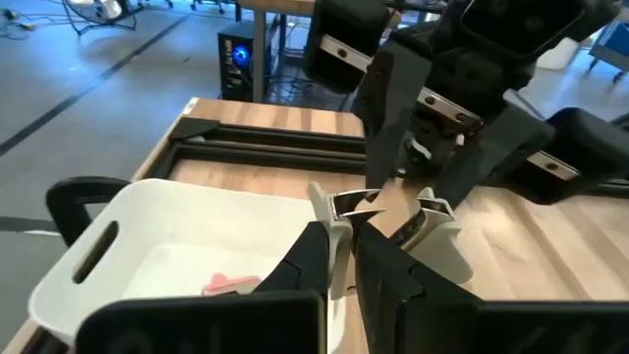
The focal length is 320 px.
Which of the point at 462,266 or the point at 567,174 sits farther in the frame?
the point at 567,174

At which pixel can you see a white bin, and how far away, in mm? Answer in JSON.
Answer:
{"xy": [147, 250], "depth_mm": 303}

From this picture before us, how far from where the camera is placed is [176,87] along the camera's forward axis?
2296 millimetres

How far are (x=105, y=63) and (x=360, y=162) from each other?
9.151ft

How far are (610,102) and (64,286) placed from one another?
13.613 feet

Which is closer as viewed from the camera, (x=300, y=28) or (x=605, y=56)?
(x=300, y=28)

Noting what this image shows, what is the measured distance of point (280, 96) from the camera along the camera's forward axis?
2.19m

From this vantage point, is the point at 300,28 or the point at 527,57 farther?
the point at 300,28

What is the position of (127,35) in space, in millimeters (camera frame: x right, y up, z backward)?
(-1785, 1364, -2973)

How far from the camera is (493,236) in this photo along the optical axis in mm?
394

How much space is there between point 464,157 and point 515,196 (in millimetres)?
378

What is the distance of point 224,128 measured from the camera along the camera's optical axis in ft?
1.57

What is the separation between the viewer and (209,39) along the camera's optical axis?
3148mm

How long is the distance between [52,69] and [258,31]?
6.075 ft

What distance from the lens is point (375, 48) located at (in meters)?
0.19

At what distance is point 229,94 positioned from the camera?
2.16 m

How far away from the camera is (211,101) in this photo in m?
0.57

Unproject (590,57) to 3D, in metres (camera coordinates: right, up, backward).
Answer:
(3.346, 1.501, -3.846)
